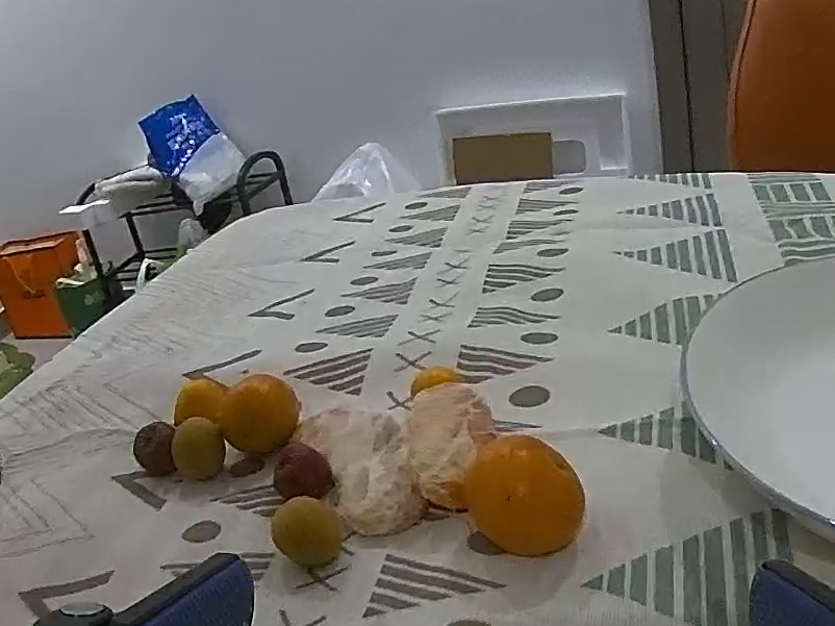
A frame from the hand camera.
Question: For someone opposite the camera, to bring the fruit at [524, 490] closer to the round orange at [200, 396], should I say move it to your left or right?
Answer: right

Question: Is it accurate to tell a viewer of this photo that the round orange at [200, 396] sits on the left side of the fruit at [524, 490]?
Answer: yes

